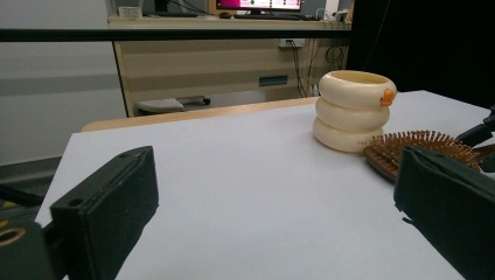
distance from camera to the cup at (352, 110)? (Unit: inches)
Around 13.7 inches.
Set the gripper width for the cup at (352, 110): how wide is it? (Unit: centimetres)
I'd say 10.1 centimetres.
